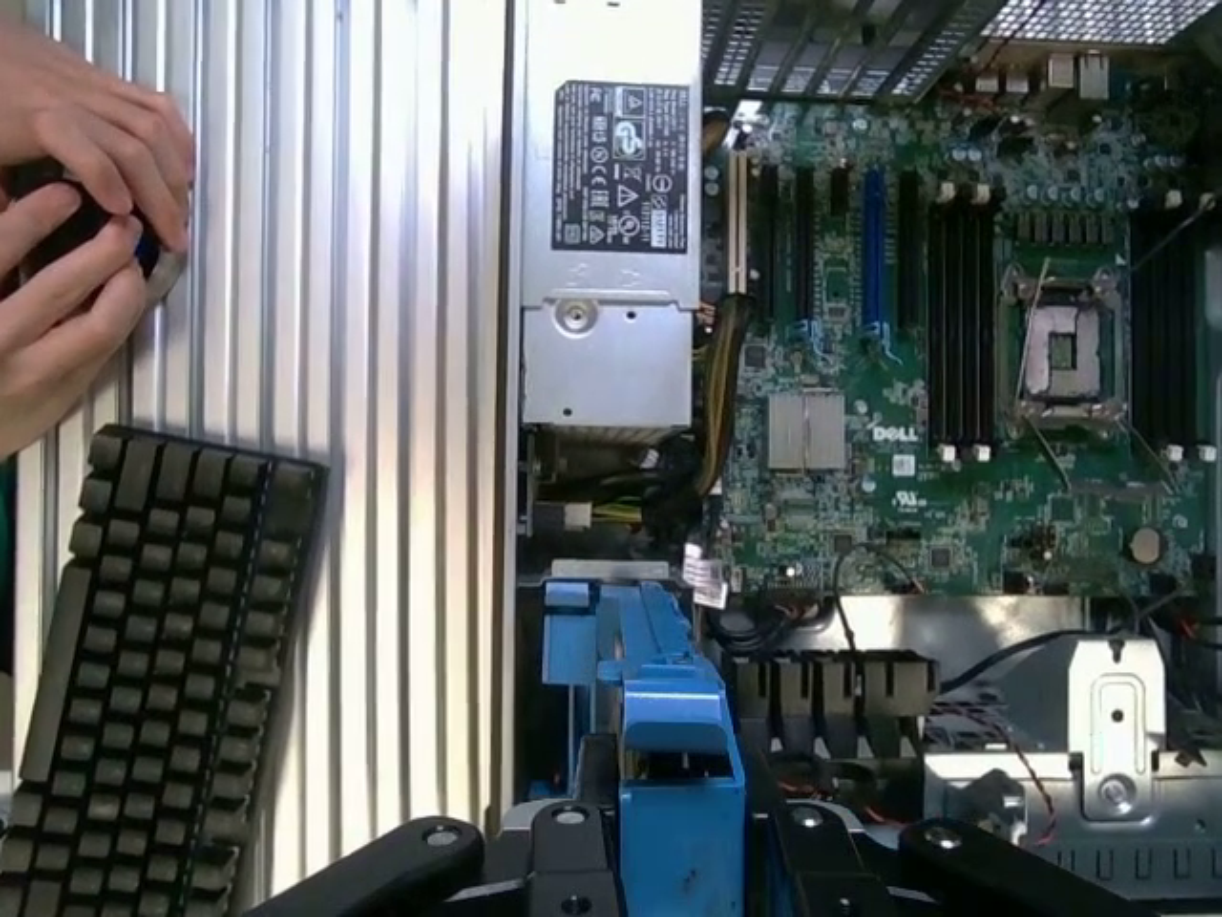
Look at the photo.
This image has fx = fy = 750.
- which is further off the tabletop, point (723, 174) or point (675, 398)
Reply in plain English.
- Of point (723, 174) and point (675, 398), point (675, 398) is higher.
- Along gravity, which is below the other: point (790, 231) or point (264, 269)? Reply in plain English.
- Of point (790, 231) and point (264, 269), point (264, 269) is lower.
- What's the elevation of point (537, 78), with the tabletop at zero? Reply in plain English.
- Relative to the tabletop, the height of point (537, 78) is 17.0 centimetres.
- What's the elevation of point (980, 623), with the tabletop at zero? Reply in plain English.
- Measured up from the tabletop, point (980, 623) is at 1.7 centimetres.
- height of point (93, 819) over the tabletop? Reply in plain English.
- Point (93, 819) is 3.5 centimetres above the tabletop.
